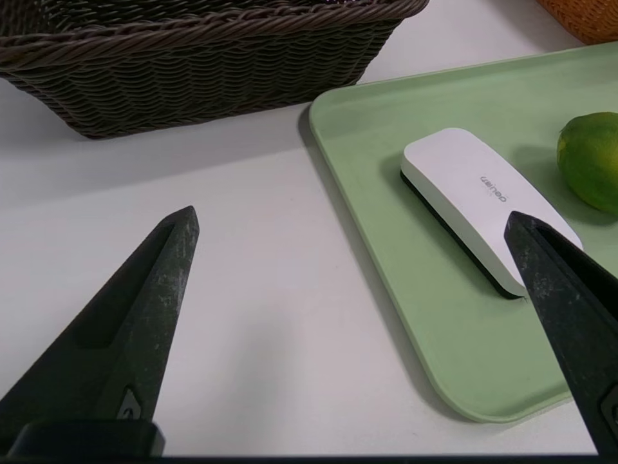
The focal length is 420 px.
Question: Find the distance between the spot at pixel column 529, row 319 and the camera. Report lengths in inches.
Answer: 10.0

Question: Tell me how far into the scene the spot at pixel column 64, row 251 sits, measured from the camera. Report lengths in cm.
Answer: 26.5

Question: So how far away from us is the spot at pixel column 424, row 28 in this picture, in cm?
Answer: 43.0

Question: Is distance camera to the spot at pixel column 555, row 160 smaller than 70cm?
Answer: yes

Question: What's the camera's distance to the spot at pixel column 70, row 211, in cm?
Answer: 28.1

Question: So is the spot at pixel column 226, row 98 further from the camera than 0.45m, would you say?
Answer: no

